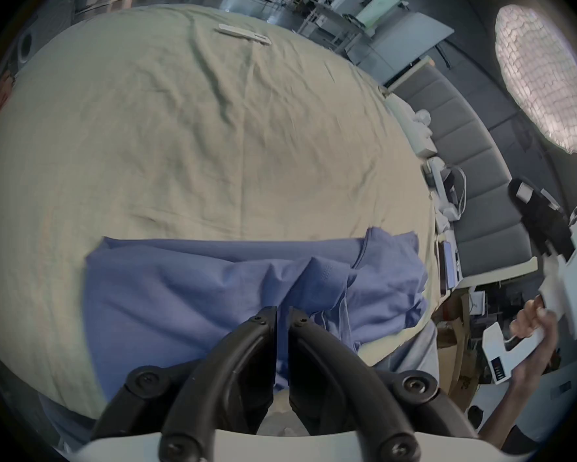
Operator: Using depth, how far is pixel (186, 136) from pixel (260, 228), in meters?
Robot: 0.133 meters
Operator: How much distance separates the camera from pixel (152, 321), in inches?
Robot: 4.2 inches
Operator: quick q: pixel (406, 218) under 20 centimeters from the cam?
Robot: no
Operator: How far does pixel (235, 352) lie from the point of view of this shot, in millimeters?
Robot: 62 millimeters
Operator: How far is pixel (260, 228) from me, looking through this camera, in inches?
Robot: 7.2 inches
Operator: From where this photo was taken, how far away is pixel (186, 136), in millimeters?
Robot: 168 millimeters
